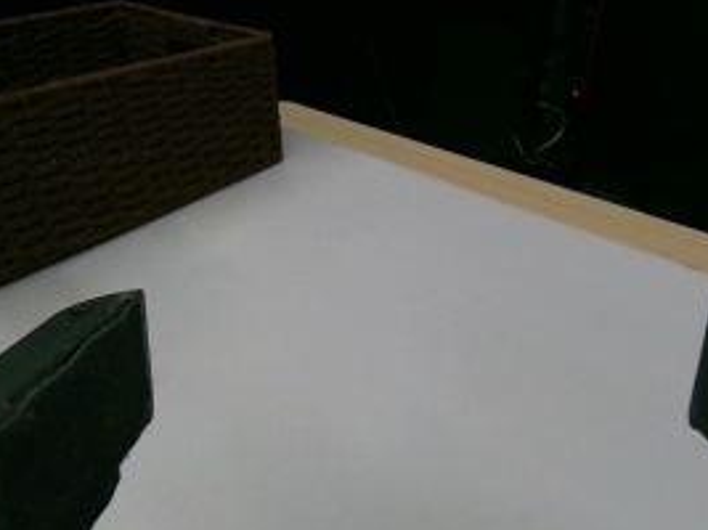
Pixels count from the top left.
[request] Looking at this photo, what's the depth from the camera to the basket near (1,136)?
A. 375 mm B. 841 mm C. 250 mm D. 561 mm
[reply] A.
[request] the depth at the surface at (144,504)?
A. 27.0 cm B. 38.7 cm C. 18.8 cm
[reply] A.
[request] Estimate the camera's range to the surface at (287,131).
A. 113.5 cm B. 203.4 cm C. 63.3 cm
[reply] C.
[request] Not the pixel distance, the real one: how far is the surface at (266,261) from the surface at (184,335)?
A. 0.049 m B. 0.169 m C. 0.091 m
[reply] C.
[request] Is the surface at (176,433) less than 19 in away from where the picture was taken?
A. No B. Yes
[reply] B.
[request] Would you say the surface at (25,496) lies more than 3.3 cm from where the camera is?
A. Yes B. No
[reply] A.
